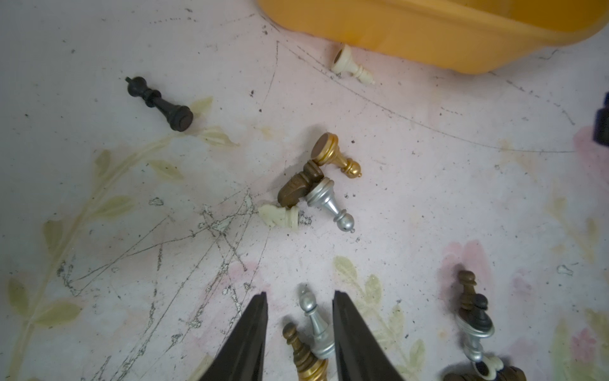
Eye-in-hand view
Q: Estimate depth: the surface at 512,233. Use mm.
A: 192 millimeters
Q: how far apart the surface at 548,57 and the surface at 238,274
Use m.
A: 0.331 meters
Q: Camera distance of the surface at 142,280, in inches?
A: 6.2 inches
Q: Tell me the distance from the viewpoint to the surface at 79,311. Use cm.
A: 15.2 centimeters
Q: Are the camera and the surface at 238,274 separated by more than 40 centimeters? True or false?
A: False
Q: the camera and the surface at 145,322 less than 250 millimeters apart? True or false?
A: True
